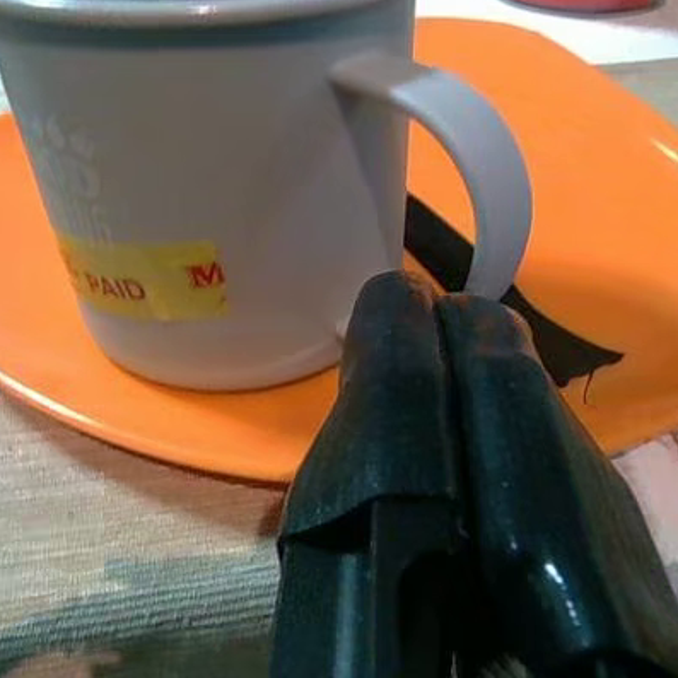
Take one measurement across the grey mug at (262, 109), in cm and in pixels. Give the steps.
Real span ≈ 7.9 cm
Endpoints: (44, 198), (411, 50)
Span in the image = √((411 − 44)² + (198 − 50)²) = 396 px
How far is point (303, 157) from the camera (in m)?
0.121
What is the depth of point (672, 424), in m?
0.126
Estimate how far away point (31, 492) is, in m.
0.137
